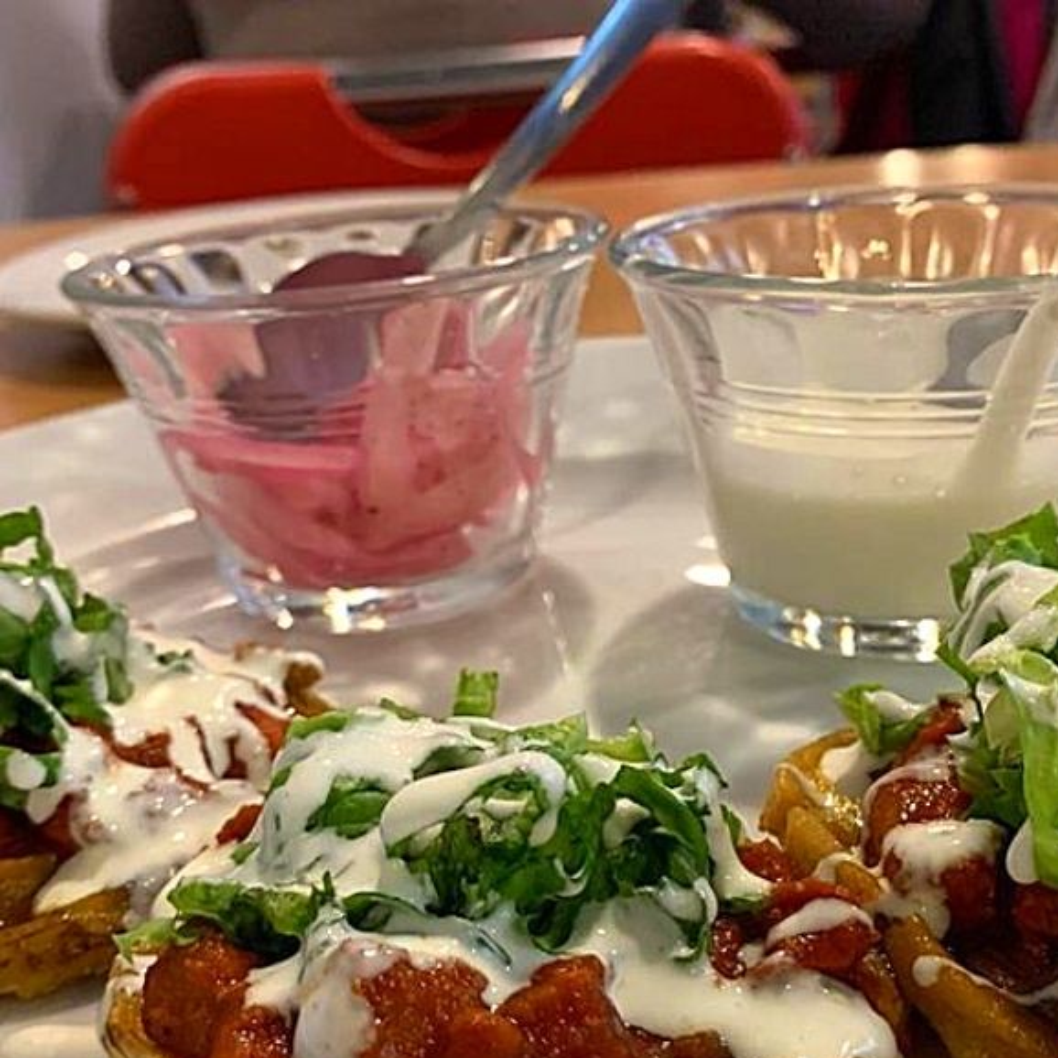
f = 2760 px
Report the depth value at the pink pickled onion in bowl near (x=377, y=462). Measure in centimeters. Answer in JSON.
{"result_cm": 39.8}
